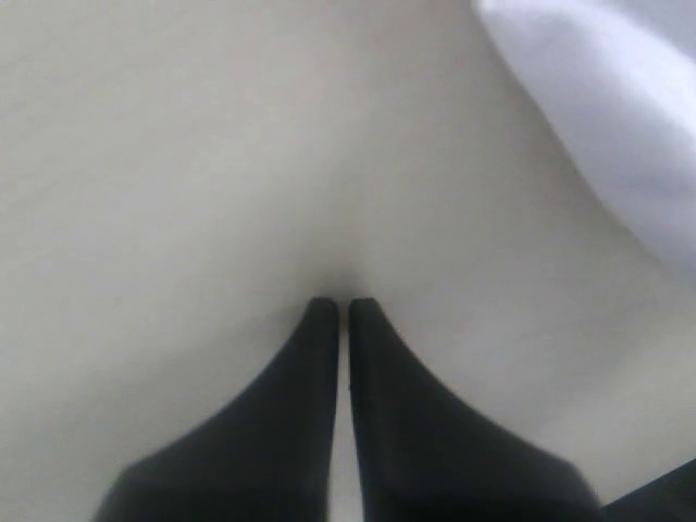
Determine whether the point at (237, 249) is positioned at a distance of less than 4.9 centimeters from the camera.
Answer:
No.
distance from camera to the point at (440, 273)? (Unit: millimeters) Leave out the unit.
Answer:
127
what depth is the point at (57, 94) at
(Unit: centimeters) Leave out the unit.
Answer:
9.0
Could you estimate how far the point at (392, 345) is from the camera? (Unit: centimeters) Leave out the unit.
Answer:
10.1
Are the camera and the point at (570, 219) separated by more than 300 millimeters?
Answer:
No.
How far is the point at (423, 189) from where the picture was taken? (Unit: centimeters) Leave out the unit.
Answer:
11.6
